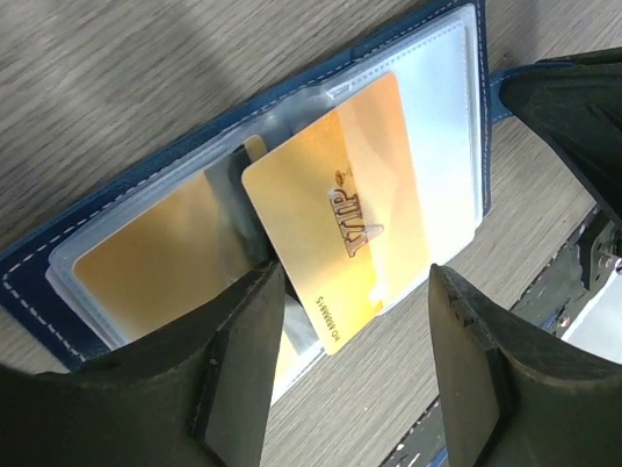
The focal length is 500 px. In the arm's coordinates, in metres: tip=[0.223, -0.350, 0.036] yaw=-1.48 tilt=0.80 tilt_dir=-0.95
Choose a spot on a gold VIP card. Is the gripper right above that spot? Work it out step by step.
Gold VIP card: pixel (340, 218)
Going straight down, the gripper lands at: (328, 254)
Error right in the picture ≈ 0.006 m
Error up in the picture ≈ 0.011 m
Picture right, in the arm's axes = (cos(yaw), sin(yaw)) = (cos(-1.48), sin(-1.48)) = (0.091, -0.996)
Picture up, in the arm's axes = (-sin(yaw), cos(yaw)) = (0.996, 0.091)
Move = error right × picture right + error up × picture up = 0.006 × (0.091, -0.996) + 0.011 × (0.996, 0.091) = (0.012, -0.005) m
Goal = tip + move = (0.223, -0.350) + (0.012, -0.005) = (0.235, -0.355) m
Length of the move = √(0.012² + (-0.005)²) = 0.013 m
Lined up (within 0.02 m)? 0.013 < 0.02, so yes
